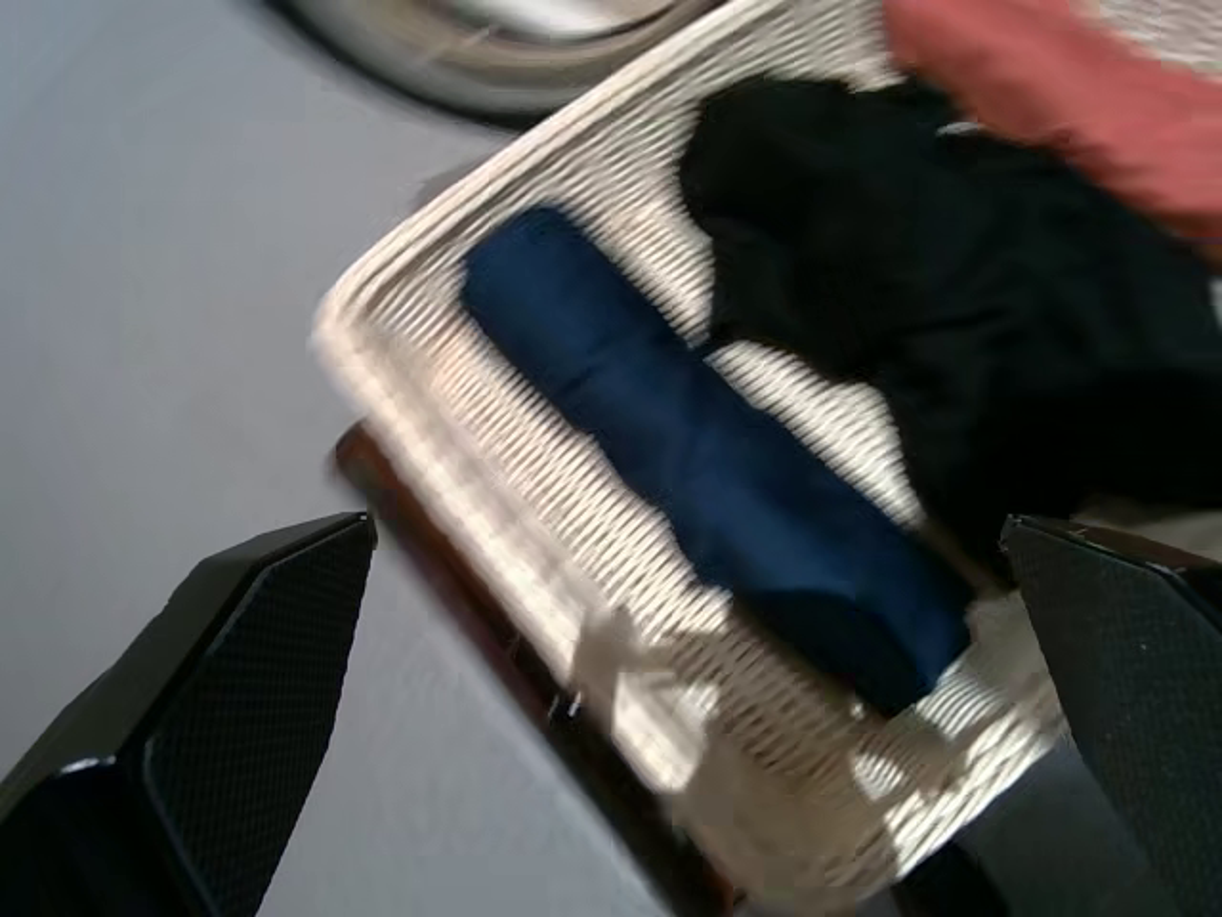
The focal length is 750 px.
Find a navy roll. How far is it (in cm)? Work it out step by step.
Location: (726, 476)
Opposite edges: (471, 248), (939, 676)
Apparent size = sqrt((939 - 471)^2 + (676 - 248)^2) = 634 px
Real size: about 24.8 cm
Depth = focal length * real size / apparent size = 750 * 24.8 / 634 = 29.3 cm
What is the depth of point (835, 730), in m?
0.285
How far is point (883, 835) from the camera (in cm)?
24.3
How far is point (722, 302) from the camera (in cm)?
34.3
